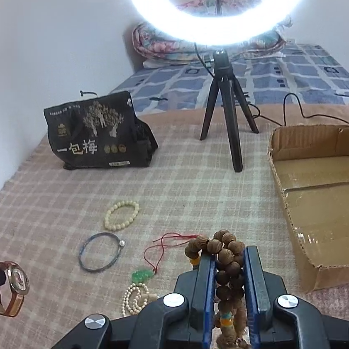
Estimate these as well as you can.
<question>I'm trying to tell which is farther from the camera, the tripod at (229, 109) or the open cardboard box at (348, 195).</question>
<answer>The tripod</answer>
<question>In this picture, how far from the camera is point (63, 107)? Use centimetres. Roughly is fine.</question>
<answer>Roughly 48 cm</answer>
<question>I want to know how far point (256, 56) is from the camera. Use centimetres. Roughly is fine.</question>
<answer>Roughly 107 cm</answer>
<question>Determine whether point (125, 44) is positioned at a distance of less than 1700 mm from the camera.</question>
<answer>Yep</answer>
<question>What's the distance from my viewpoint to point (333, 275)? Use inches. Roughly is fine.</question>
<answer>Roughly 7 in</answer>
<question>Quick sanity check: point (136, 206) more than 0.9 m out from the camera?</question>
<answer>Nope</answer>
